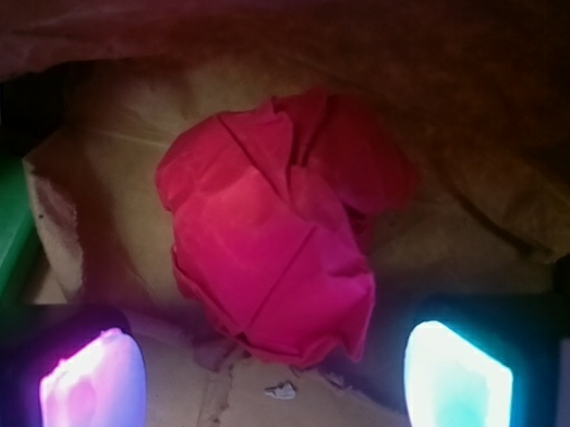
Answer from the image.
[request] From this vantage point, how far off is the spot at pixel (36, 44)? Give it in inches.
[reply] approximately 2.6 inches
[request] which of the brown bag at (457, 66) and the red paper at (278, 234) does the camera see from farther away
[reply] the brown bag
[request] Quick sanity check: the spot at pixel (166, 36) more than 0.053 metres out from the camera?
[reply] yes
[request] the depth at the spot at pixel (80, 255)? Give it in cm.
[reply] approximately 7.5 centimetres
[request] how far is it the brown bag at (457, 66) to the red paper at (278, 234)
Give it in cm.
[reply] approximately 6.5 centimetres
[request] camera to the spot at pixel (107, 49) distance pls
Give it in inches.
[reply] approximately 3.0 inches
